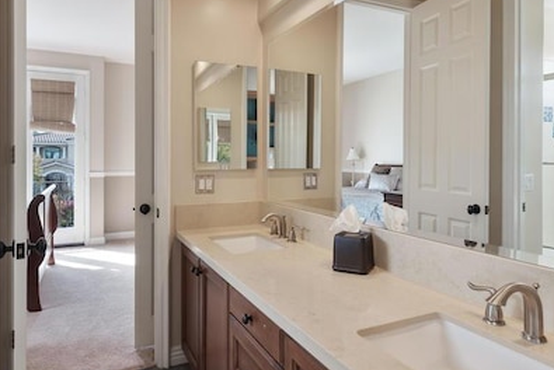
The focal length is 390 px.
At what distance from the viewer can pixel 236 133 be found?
251 centimetres

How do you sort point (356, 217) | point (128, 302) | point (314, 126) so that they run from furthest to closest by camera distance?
point (128, 302) → point (314, 126) → point (356, 217)

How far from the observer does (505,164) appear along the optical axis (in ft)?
3.94

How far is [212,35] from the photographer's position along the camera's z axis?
2.40 meters

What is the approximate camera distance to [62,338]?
2759mm

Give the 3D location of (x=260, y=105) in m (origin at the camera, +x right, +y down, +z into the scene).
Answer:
(-0.11, -0.53, 2.55)

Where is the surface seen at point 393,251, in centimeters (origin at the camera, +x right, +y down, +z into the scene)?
(46, 26, 156)

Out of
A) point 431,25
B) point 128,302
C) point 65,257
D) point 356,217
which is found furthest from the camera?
point 65,257

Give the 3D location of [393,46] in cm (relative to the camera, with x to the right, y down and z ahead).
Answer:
(48, -57, 159)

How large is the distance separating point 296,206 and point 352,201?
495mm

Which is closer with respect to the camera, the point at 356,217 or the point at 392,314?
the point at 392,314

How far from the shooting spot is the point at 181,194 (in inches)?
93.7

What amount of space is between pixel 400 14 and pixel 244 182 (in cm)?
143

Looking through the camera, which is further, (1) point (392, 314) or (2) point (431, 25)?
(2) point (431, 25)

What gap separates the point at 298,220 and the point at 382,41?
105cm

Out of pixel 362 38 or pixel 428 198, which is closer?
pixel 428 198

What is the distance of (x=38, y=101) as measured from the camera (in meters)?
5.28

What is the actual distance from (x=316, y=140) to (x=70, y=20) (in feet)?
11.2

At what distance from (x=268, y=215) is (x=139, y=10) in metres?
1.53

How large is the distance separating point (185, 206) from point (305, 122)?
889 millimetres

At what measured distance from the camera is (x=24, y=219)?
1.38 metres

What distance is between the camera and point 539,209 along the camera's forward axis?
44.5 inches

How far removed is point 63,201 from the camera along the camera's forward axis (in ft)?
18.4
